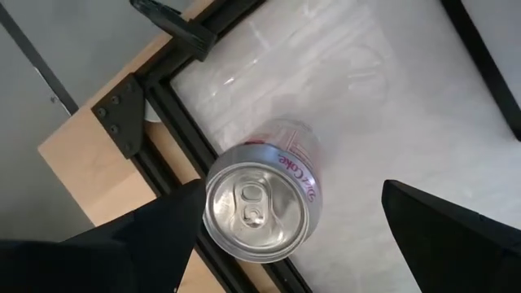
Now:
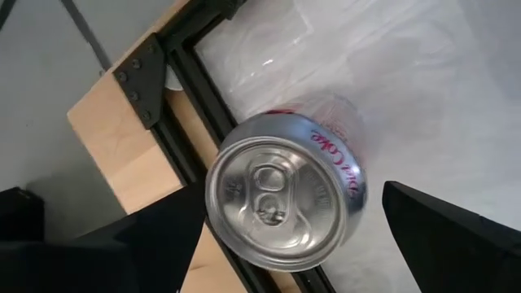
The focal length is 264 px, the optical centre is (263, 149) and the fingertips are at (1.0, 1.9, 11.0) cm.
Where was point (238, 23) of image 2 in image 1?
[209, 62]
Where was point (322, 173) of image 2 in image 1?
[289, 186]
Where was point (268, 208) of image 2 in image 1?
[251, 215]
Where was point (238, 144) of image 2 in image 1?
[224, 170]
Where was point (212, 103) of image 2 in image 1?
[188, 130]
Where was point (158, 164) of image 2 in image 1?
[138, 189]
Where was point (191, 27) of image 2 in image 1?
[166, 67]
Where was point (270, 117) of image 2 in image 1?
[247, 147]
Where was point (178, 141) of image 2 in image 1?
[159, 167]
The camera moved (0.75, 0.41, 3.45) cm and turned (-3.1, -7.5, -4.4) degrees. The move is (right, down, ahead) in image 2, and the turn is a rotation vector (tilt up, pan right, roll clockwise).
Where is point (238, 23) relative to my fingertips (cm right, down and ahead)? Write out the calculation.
Same point in image 1: (209, 62)
Lens distortion: small
Corrected for the turn = (209, 62) rotated by (3.1, 7.5, 4.4) degrees = (251, 45)
Shift in y = 45 - 23 = 22 px
Pixels from centre = 45 - 149 = -104 px
Depth = (focal length · move down - pixels from centre · move ahead) / shift = (264 · 0.41 - (-104) · 3.45) / 22 = (108.24 - (-358.8)) / 22 = 467.04 / 22 = 21.2 cm
Right of the camera = (x - centre x) · depth / focal length = (238 - 263) · 21.2 / 264 = -2.0 cm
Down from the camera = (y - centre y) · depth / focal length = (23 - 149) · 21.2 / 264 = -10.1 cm
Offset = (right, down, depth) - fingertips = (-2.0, -10.1, 21.2) - (1.0, 1.9, 11.0) = (-3.0, -12.0, 10.2) cm
Between the fingers? no
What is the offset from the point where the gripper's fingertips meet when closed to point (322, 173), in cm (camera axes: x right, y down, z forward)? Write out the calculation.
Same point in image 1: (289, 186)
Lens distortion: small
Corrected for the turn = (289, 186) rotated by (3.1, 7.5, 4.4) degrees = (322, 175)
Shift in y = 175 - 173 = 2 px, too small to triangulate
Estimated depth ≈ 8.8 cm
Right of the camera = (x - centre x) · depth / focal length = (322 - 263) · 8.8 / 264 = 2.0 cm
Down from the camera = (y - centre y) · depth / focal length = (173 - 149) · 8.8 / 264 = 0.8 cm
Offset = (right, down, depth) - fingertips = (2.0, 0.8, 8.8) - (1.0, 1.9, 11.0) = (1.0, -1.1, -2.2) cm
Between the fingers? maybe
